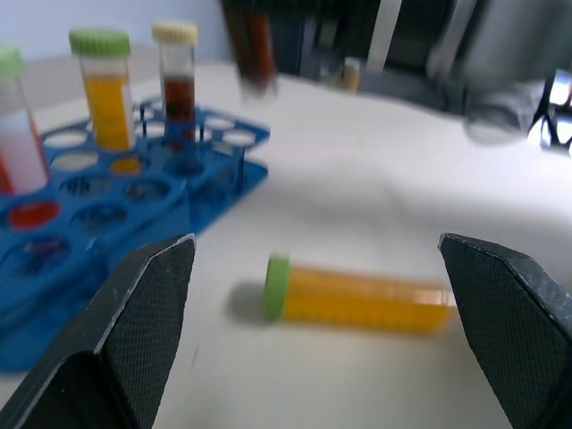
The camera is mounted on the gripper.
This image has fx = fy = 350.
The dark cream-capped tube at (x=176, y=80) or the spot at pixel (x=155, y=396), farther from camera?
The dark cream-capped tube at (x=176, y=80)
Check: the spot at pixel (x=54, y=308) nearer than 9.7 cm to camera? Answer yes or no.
No
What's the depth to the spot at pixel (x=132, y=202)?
20.9 cm
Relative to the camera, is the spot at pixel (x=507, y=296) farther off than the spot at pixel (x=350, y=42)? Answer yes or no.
No
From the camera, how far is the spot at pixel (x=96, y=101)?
23.9 cm
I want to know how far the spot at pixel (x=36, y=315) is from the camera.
17.8 cm
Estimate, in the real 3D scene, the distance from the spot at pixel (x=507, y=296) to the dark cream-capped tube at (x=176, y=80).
29.3 cm
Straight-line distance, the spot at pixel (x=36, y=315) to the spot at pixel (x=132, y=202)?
7.6 cm
